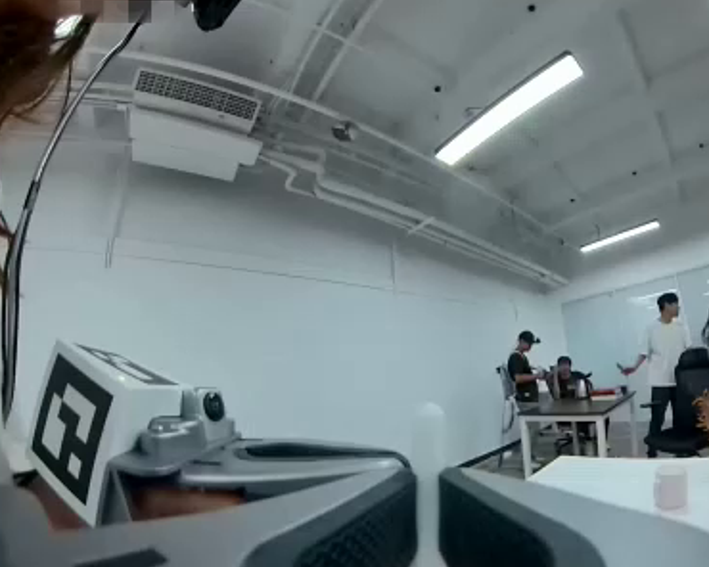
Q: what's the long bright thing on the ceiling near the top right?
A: a fluorescent-style light fixture
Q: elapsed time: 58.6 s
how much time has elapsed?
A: 58.6 seconds have elapsed.
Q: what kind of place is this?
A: a white-walled office or workshop room
Q: At what distance from the camera does point (637, 271) appear in metres?
A: 3.54
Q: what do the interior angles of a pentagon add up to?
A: the interior angles of a pentagon add up to 540 degrees.
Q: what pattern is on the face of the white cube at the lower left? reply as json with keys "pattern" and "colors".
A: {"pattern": "square blocky fiducial marker", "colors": ["black", "white"]}
Q: distance from camera to point (319, 376) in metres?
A: 2.58
